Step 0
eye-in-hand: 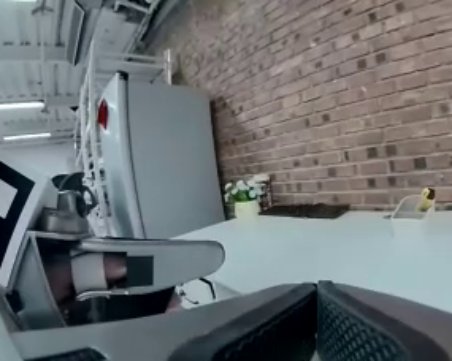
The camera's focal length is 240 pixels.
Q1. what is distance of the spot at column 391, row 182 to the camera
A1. 0.699 m

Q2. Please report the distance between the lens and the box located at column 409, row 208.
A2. 0.508 m

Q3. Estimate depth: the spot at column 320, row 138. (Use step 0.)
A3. 0.920 m

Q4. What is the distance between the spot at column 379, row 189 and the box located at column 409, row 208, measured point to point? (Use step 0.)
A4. 0.243 m

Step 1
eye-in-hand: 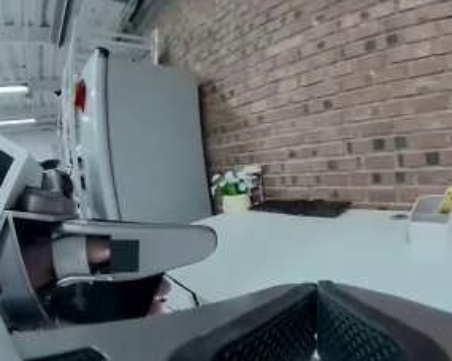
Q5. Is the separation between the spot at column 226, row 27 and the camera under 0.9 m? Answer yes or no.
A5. no

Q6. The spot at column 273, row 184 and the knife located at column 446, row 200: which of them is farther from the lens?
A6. the spot at column 273, row 184

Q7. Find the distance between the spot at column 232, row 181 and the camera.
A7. 1.002 m

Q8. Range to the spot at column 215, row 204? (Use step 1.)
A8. 1.395 m

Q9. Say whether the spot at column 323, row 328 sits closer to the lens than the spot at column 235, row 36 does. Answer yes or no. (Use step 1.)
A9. yes

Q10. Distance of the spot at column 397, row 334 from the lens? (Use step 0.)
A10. 0.051 m

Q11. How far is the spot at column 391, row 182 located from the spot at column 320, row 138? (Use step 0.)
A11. 0.344 m

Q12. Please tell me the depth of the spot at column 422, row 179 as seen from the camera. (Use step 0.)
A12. 0.602 m

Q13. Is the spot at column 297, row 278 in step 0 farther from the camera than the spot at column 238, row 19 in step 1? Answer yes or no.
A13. no

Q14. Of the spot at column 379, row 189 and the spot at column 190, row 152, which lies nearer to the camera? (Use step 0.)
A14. the spot at column 379, row 189

